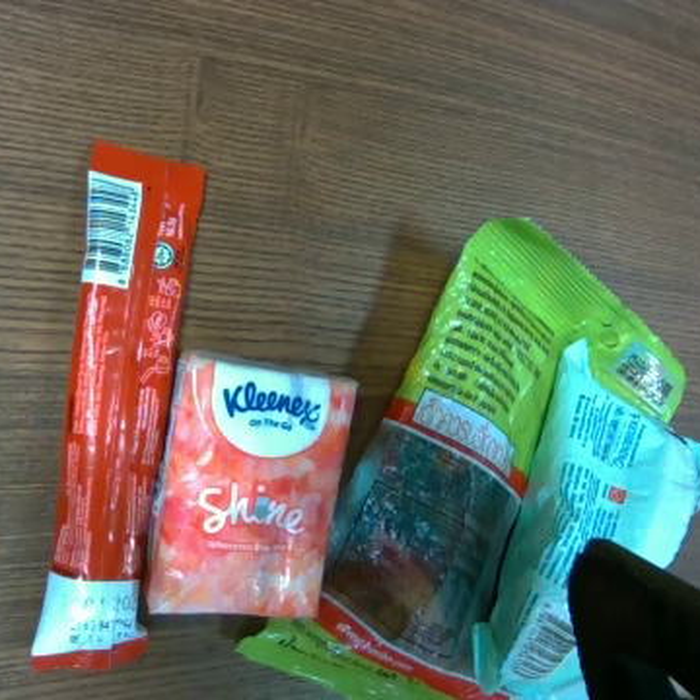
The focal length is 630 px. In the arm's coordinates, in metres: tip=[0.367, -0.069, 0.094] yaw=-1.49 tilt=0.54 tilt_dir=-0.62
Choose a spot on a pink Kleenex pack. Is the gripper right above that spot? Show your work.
Pink Kleenex pack: pixel (249, 485)
Spot straight below the gripper: (141, 451)
Error right in the picture ≈ 0.028 m
Error up in the picture ≈ -0.009 m
Picture right, in the arm's axes = (cos(yaw), sin(yaw)) = (cos(-1.49), sin(-1.49)) = (0.081, -0.997)
Picture up, in the arm's axes = (-sin(yaw), cos(yaw)) = (0.997, 0.081)
Move = error right × picture right + error up × picture up = 0.028 × (0.081, -0.997) + (-0.009) × (0.997, 0.081) = (-0.007, -0.029) m
Goal = tip + move = (0.367, -0.069) + (-0.007, -0.029) = (0.360, -0.098) m
Distance to move = √((-0.007)² + (-0.029)²) = 0.030 m
Lined up (within 0.02 m)? 0.030 ≥ 0.02, so no
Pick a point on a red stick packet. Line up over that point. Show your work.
Red stick packet: pixel (123, 389)
Spot straight below the gripper: (141, 451)
Error right in the picture ≈ -0.005 m
Error up in the picture ≈ 0.017 m
Picture right, in the arm's axes = (cos(yaw), sin(yaw)) = (cos(-1.49), sin(-1.49)) = (0.081, -0.997)
Picture up, in the arm's axes = (-sin(yaw), cos(yaw)) = (0.997, 0.081)
Move = error right × picture right + error up × picture up = -0.005 × (0.081, -0.997) + 0.017 × (0.997, 0.081) = (0.017, 0.006) m
Goal = tip + move = (0.367, -0.069) + (0.017, 0.006) = (0.384, -0.063) m
Distance to move = √(0.017² + 0.006²) = 0.018 m
Lined up to begin with (within 0.02 m)? 0.018 < 0.02, so yes
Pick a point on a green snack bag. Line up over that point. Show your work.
Green snack bag: pixel (473, 467)
Spot straight below the gripper: (141, 451)
Error right in the picture ≈ 0.107 m
Error up in the picture ≈ -0.011 m
Picture right, in the arm's axes = (cos(yaw), sin(yaw)) = (cos(-1.49), sin(-1.49)) = (0.081, -0.997)
Picture up, in the arm's axes = (-sin(yaw), cos(yaw)) = (0.997, 0.081)
Move = error right × picture right + error up × picture up = 0.107 × (0.081, -0.997) + (-0.011) × (0.997, 0.081) = (-0.002, -0.108) m
Goal = tip + move = (0.367, -0.069) + (-0.002, -0.108) = (0.365, -0.177) m
Distance to move = √((-0.002)² + (-0.108)²) = 0.108 m
Lined up to begin with (within 0.02 m)? 0.108 ≥ 0.02, so no
